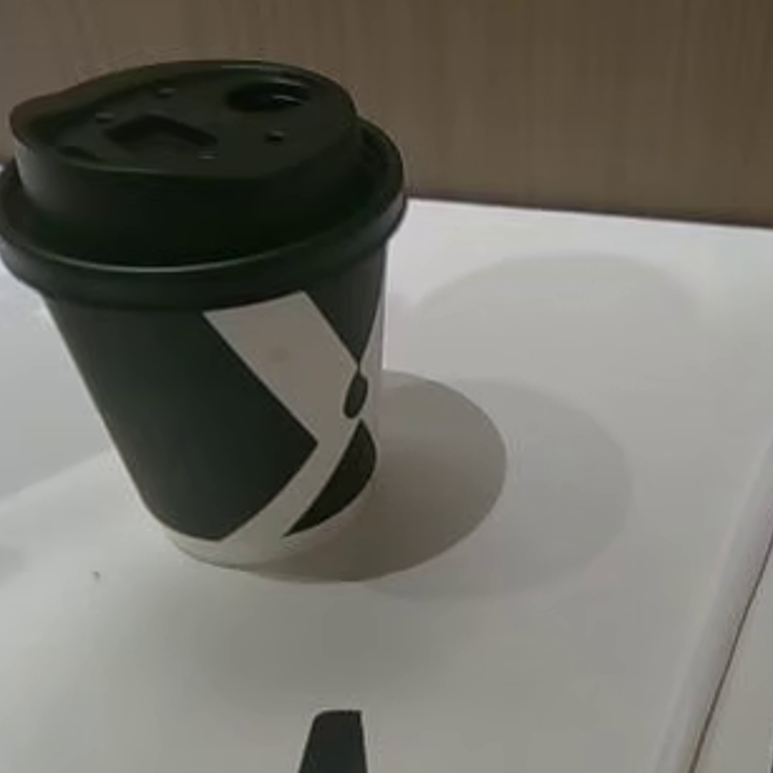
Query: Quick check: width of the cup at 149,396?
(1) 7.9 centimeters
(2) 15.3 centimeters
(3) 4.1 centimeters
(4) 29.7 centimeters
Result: 1
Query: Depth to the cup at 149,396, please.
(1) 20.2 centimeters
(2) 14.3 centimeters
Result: 1
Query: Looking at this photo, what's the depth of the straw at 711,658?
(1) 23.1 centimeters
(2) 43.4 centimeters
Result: 1
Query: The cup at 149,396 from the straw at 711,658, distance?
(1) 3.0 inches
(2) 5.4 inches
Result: 2
